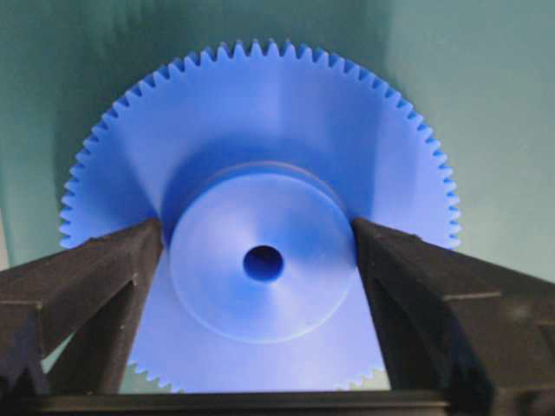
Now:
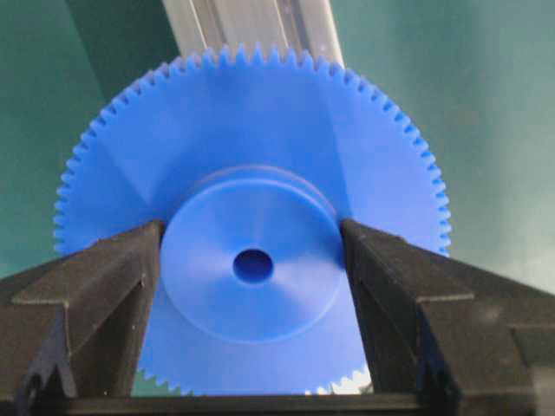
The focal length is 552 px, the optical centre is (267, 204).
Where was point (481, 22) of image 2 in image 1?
out of view
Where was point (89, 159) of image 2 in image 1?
moved
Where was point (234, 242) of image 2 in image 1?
moved
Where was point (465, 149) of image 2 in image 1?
out of view
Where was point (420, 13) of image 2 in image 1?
out of view
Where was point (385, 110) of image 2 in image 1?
moved
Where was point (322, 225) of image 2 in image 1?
moved
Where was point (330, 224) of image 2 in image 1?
moved
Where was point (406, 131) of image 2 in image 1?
moved
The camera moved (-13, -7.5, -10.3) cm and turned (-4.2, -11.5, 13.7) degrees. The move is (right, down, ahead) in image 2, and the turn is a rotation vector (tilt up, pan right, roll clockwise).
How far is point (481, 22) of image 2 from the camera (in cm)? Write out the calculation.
Same point in image 1: out of view, so can't triangulate
Estimated depth ≈ 23.5 cm
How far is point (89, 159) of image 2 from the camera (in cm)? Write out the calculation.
Same point in image 1: it moved, so can't triangulate
Estimated depth ≈ 15.7 cm
